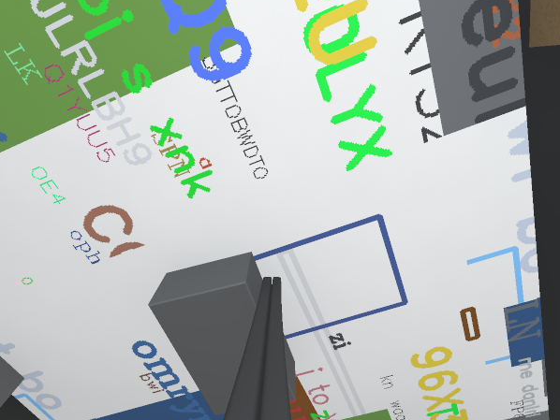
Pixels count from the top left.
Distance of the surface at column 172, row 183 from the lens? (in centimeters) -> It's about 14.3 cm away.
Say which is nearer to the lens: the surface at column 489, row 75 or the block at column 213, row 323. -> The surface at column 489, row 75 sits closer.
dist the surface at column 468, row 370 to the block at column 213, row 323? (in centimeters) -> Estimated: 15.8 cm.
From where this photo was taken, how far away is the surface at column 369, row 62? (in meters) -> Looks like 0.121 m.
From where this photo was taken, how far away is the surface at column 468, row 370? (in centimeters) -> Estimated at 18.9 cm.
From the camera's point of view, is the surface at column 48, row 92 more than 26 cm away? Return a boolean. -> False
